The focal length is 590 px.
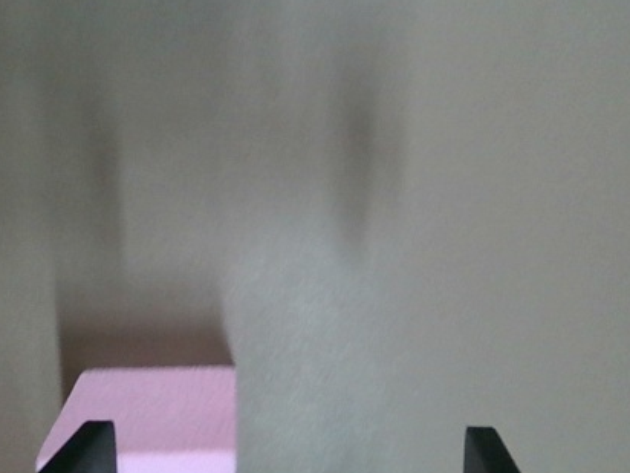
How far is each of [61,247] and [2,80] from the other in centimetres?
6.1

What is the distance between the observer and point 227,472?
179 millimetres

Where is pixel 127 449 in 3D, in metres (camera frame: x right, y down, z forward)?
(-0.055, 0.063, 0.176)

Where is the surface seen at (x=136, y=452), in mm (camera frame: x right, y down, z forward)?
(-52, 63, 175)

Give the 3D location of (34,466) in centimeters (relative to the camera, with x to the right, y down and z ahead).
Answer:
(-11.3, 9.3, 24.1)

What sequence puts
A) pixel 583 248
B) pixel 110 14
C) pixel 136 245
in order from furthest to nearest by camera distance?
1. pixel 583 248
2. pixel 136 245
3. pixel 110 14

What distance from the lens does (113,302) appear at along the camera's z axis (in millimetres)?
229

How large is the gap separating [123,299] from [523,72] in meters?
0.18

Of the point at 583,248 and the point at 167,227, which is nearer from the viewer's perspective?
the point at 167,227

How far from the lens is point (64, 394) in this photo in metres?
0.23

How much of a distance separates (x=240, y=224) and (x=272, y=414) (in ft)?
0.27

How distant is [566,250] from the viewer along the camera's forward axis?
24.9cm

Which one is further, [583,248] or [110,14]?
[583,248]

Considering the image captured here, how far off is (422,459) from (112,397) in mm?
138

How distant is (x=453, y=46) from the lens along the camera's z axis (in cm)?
22.3

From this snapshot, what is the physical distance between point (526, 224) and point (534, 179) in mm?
19

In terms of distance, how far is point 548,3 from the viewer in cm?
22.3

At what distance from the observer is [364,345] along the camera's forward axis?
24.7cm

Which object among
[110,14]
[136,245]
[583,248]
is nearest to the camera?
[110,14]

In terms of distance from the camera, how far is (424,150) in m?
0.23

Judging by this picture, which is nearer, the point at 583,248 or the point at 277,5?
the point at 277,5

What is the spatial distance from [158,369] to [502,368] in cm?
14.6

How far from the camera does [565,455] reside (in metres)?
0.27
